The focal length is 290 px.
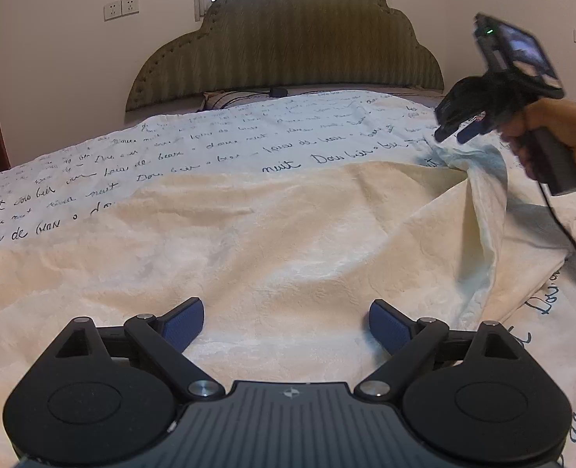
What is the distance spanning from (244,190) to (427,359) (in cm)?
18.4

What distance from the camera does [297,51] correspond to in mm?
1301

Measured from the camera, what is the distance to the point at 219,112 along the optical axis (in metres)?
0.607

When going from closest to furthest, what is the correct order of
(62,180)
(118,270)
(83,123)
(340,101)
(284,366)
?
(284,366)
(118,270)
(62,180)
(340,101)
(83,123)

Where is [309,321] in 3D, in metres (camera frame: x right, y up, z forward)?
(0.011, -0.044, 0.142)

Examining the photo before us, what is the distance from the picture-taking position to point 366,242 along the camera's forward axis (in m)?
0.194

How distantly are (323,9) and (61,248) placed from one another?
163.7 centimetres

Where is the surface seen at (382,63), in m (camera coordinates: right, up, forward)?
(0.579, 1.051, 1.518)

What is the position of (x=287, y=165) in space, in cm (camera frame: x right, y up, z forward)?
(-0.1, 7.3, 30.5)

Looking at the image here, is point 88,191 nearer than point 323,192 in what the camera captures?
No

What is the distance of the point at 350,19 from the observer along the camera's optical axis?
1.296 meters

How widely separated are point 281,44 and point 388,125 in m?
1.134

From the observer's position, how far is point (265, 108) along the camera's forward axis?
60.2 cm

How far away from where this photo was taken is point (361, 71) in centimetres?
150.0

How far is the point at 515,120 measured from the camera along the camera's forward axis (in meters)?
0.201

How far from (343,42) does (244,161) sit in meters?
1.479

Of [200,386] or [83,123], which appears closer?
[200,386]

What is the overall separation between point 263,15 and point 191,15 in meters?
0.353

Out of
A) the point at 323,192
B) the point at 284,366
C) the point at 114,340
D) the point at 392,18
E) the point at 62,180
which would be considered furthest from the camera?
the point at 392,18

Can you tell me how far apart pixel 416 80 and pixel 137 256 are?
210.1 centimetres

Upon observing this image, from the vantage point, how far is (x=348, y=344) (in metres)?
0.130

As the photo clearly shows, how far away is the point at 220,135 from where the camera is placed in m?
0.423

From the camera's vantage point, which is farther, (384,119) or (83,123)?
(83,123)
